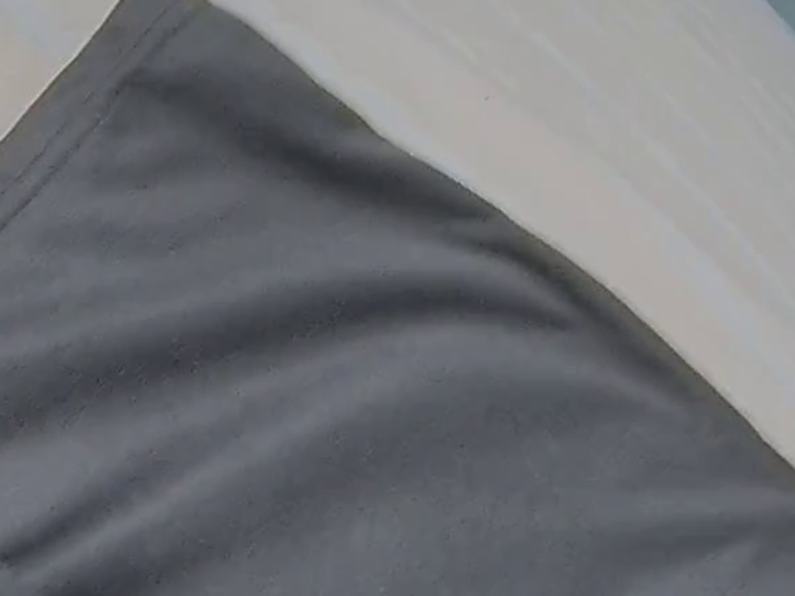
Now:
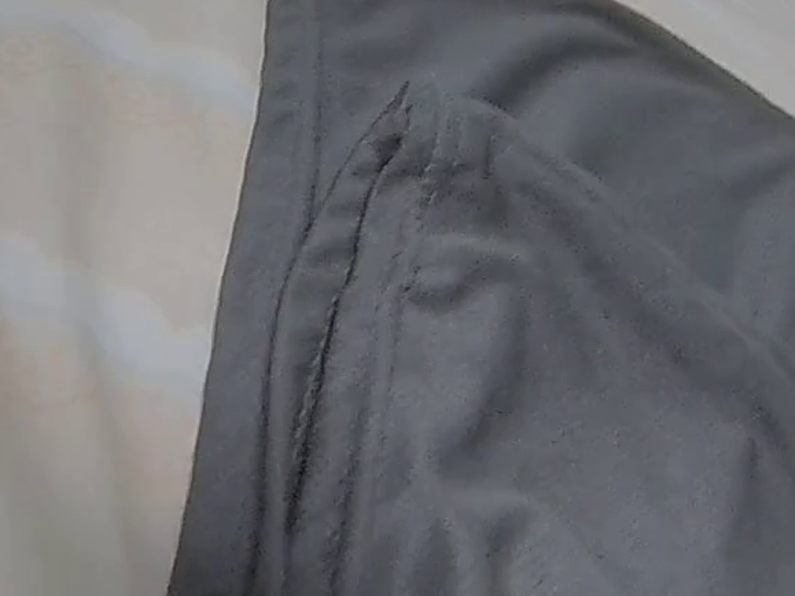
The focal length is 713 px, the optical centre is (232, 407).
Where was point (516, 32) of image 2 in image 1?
[369, 257]
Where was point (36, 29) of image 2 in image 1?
out of view
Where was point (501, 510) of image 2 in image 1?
out of view
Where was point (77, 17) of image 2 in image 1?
out of view
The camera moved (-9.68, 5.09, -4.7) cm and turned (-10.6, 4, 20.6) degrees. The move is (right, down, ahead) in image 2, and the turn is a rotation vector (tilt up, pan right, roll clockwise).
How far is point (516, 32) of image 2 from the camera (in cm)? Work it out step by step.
Match in image 1: (369, 257)
Lens distortion: too large to triangulate
Estimated depth ≈ 21.5 cm
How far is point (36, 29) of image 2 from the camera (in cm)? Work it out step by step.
Match in image 1: out of view, so can't triangulate
Estimated depth ≈ 15.8 cm
